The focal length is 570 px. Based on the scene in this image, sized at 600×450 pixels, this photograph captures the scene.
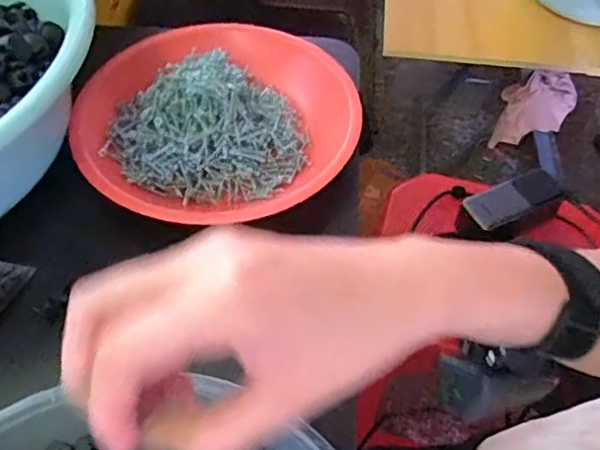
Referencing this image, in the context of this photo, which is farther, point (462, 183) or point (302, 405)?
point (462, 183)

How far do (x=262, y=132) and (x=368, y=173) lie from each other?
90.1 cm

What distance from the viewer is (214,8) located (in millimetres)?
787

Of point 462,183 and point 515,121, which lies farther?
point 515,121

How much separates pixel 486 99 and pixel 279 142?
1260 millimetres

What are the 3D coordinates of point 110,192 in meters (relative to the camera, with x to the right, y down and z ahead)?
(-0.117, -0.020, 0.362)

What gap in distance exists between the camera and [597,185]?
1.460 metres

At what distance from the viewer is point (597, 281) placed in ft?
0.890

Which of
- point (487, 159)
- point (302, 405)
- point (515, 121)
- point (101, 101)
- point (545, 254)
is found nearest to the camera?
point (302, 405)

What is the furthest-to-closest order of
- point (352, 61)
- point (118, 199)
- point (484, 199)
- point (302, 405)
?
point (484, 199) → point (352, 61) → point (118, 199) → point (302, 405)

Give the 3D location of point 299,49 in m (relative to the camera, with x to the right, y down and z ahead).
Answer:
(0.000, -0.138, 0.450)

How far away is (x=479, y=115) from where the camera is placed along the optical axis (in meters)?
1.554

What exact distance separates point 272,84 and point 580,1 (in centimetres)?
61.3

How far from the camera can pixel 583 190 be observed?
143.9cm

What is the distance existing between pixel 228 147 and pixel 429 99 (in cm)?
124.6

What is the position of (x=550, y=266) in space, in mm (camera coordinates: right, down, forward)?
(122, 20, 272)

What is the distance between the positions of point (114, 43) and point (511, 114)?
0.777m

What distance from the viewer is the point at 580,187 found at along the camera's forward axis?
1.450m

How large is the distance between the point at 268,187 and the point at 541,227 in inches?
18.84

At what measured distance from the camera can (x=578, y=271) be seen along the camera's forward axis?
0.274 m

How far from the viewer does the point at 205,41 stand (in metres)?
0.453

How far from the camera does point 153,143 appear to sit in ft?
1.268

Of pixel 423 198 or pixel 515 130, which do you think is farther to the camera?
pixel 515 130
